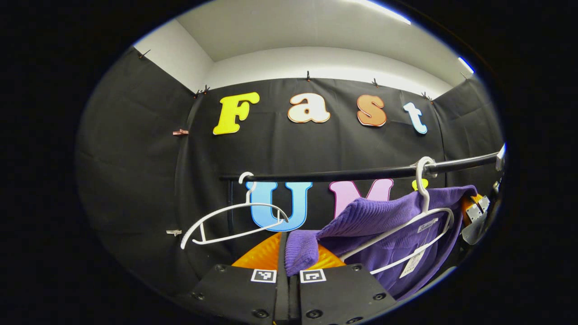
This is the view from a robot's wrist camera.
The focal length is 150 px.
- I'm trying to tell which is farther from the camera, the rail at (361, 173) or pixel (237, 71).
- Pixel (237, 71).
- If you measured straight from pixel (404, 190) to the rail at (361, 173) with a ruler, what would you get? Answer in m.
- Around 0.709 m.
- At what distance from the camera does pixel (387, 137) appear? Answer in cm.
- Around 68.5 cm.
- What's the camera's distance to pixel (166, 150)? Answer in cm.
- Around 65.5 cm.
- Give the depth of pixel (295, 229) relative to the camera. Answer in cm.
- Around 65.4 cm.
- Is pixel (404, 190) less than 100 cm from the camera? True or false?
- True.
